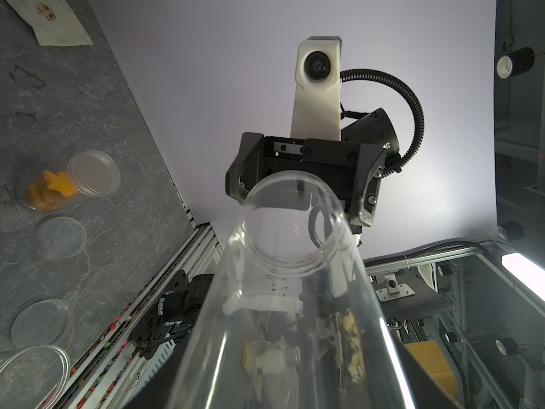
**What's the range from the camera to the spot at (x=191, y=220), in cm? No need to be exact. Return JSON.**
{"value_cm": 75}

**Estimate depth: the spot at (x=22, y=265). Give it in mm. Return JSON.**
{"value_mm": 340}

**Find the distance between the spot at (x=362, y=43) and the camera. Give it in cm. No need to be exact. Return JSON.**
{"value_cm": 56}

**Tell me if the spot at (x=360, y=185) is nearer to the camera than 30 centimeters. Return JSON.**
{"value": true}

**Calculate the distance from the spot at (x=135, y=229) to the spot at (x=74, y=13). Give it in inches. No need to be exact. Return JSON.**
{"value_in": 17}

